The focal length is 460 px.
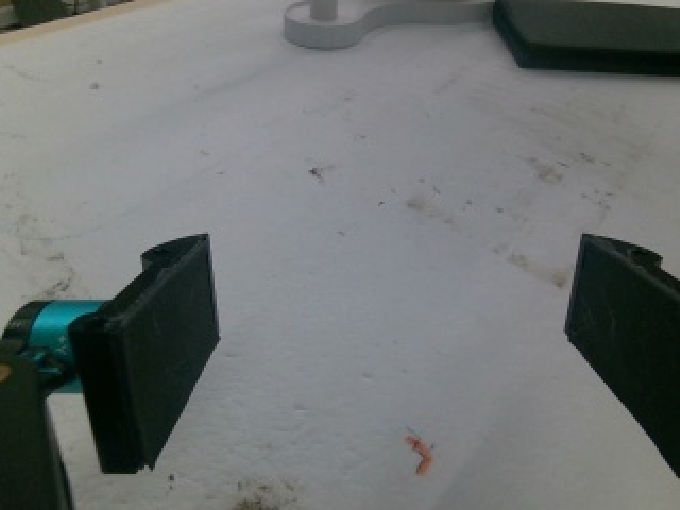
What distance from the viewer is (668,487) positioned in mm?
128

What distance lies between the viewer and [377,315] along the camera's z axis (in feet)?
0.547

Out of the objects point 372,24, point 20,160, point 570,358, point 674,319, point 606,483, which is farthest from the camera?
point 372,24

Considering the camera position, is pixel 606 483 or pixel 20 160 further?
pixel 20 160

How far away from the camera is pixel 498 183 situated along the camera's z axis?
22.5cm

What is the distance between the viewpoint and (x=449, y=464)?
131 mm

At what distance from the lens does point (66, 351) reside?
0.074 metres

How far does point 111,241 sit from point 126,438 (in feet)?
0.446

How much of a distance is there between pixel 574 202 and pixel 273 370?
0.531 ft

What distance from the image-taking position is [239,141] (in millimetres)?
242

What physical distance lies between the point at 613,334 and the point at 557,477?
63 millimetres

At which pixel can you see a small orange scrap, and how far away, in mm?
(421,453), 133 mm

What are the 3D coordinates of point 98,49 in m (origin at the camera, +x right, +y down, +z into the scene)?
(-0.162, -0.138, 0.312)

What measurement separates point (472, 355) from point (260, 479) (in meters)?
0.078

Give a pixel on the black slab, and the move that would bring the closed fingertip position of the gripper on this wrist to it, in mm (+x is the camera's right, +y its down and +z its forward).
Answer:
(634, 41), offset (194, -158, 203)

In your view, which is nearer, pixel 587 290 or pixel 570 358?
pixel 587 290

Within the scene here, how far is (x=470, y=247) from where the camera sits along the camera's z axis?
0.632ft

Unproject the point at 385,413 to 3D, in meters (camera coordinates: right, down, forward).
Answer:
(0.014, 0.049, 0.141)

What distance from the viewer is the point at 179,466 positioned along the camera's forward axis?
0.128m
